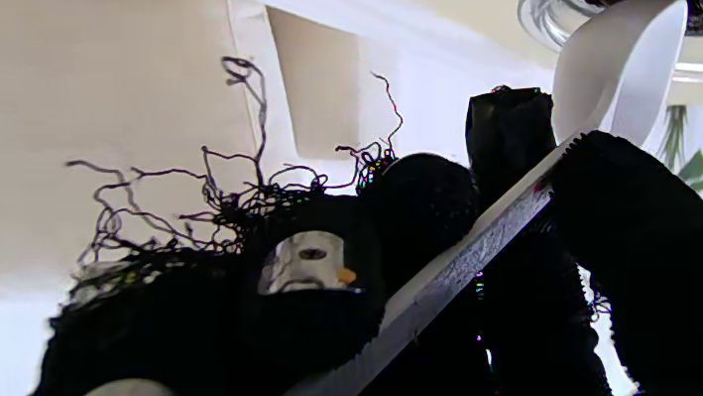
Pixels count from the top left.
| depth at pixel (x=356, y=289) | 68 mm. |
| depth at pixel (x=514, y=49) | 620 mm. |
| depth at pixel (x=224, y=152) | 409 mm. |
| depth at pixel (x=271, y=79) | 432 mm. |
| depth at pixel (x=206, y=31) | 402 mm. |
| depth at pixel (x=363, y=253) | 73 mm. |
